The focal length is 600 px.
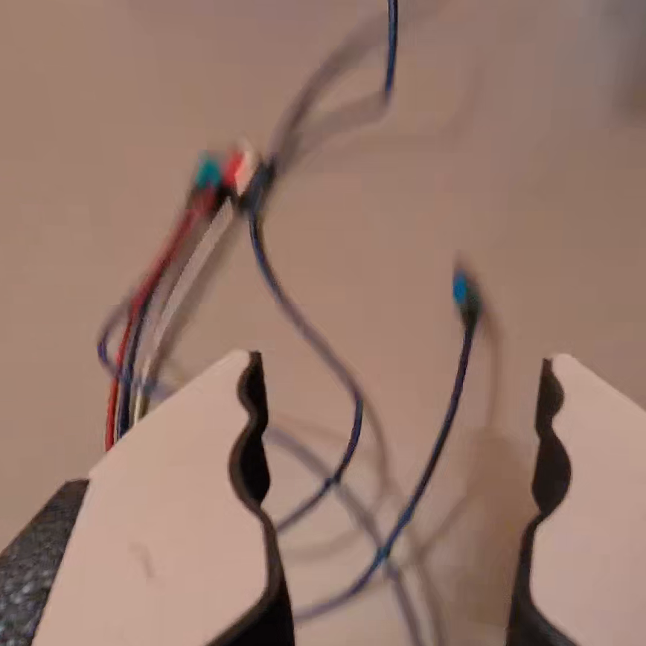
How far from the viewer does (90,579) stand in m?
0.075

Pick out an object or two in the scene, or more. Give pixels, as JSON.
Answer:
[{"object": "braided blue cable", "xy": [433, 458]}]

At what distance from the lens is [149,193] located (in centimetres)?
33.3

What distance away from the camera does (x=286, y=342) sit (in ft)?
0.916

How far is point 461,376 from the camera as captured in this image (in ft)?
0.795

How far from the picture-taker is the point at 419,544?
8.99 inches

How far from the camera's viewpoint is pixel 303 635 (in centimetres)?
23.1

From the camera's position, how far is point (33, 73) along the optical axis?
387 mm

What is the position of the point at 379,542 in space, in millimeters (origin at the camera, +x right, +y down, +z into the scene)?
(25, 92, 234)

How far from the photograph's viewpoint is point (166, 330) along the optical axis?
0.991 ft
